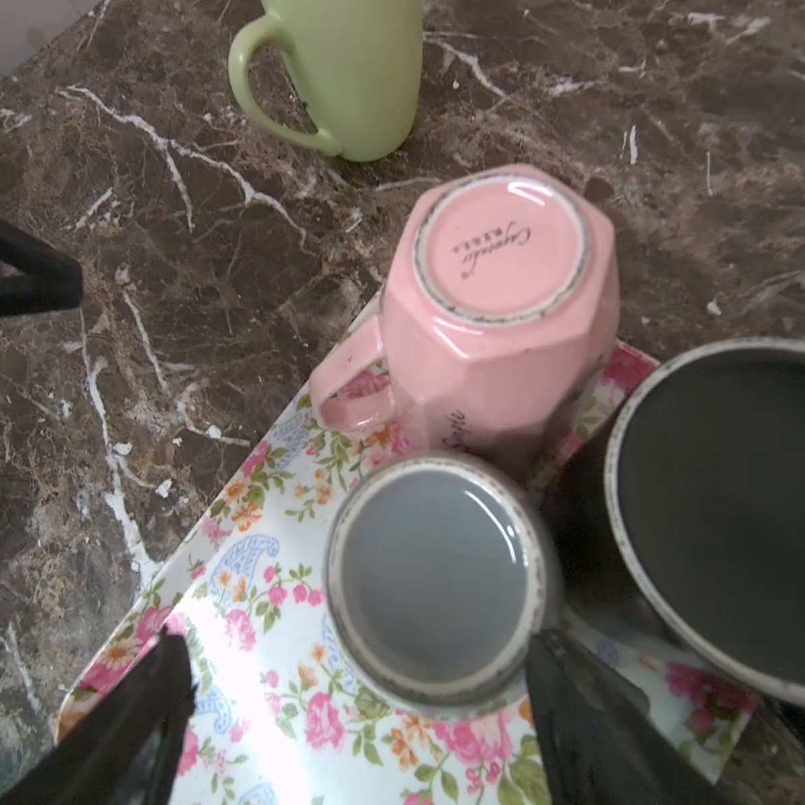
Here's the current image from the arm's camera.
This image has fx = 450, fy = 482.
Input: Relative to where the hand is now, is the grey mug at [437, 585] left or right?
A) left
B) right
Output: B)
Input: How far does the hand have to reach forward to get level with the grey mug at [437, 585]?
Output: 0.018 meters.
